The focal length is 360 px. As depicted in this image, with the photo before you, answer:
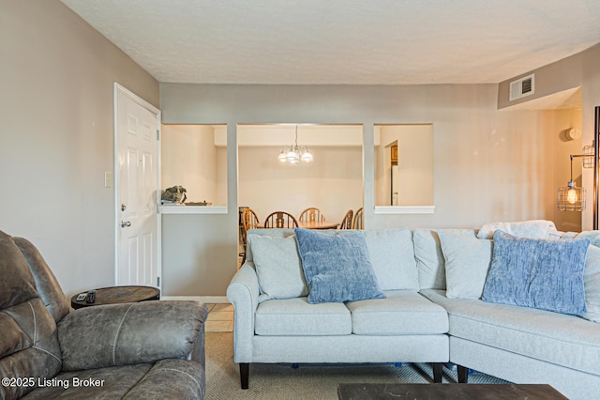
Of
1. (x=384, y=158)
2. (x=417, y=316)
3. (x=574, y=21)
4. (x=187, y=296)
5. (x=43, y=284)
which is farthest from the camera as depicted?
(x=384, y=158)

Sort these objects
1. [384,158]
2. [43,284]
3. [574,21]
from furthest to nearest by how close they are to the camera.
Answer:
1. [384,158]
2. [574,21]
3. [43,284]

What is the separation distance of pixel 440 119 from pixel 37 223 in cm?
390

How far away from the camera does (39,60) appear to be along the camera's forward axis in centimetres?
212

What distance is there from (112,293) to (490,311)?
2.29m

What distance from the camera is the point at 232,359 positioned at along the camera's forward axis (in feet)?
8.78

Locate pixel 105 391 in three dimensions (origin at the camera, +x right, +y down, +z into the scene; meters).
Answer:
(-0.66, 0.65, 1.24)

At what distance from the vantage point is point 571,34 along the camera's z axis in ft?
9.37

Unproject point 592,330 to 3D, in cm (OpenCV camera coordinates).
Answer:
(149, 66, 185)

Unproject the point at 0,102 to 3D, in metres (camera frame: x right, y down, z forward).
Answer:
(-1.52, -0.49, 1.85)

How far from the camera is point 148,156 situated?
147 inches

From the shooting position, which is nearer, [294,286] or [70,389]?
[70,389]

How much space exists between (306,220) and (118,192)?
4477 mm

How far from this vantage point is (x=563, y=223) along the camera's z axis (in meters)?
4.17

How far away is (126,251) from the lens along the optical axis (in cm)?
323

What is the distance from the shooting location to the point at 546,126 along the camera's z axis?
4.15 m

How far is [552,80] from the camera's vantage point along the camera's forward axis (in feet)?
11.5

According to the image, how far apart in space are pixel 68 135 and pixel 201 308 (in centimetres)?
156

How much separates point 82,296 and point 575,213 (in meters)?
4.85

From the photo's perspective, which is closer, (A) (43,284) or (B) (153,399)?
(B) (153,399)

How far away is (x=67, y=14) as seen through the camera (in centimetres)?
238

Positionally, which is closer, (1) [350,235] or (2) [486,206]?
(1) [350,235]

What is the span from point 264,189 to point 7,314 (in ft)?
20.1
